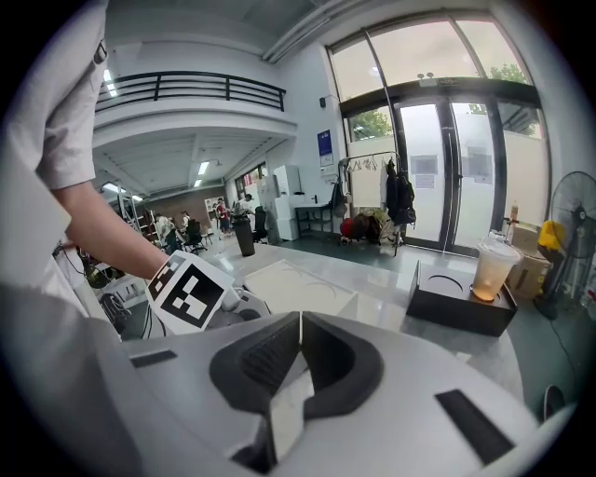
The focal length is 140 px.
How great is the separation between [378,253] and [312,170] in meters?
2.086

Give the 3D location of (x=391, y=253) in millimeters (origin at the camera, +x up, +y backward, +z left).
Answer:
(-200, -2049, -1453)

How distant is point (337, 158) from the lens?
2294mm

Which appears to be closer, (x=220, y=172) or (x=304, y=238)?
(x=304, y=238)

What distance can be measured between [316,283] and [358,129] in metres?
2.989

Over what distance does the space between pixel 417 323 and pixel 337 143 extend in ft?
9.107

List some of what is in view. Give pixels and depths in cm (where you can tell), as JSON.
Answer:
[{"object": "coat rack", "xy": [396, 201], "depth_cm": 170.3}, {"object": "pedestal fan", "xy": [571, 219]}, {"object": "balcony railing", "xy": [185, 90]}]

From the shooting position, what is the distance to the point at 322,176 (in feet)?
8.665

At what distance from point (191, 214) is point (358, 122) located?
6.217 meters

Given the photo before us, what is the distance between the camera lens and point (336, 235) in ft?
9.328

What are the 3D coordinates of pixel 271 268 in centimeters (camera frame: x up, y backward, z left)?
(-7.6, -38.2, 8.4)

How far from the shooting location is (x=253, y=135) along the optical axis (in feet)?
9.171

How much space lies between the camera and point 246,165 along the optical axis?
446.1 cm

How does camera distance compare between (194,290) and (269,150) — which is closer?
(194,290)

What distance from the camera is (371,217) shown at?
236.6 cm

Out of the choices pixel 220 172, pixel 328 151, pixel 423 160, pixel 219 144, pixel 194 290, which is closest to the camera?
pixel 194 290

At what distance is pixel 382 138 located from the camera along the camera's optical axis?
1879 mm

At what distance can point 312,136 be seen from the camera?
8.062 ft
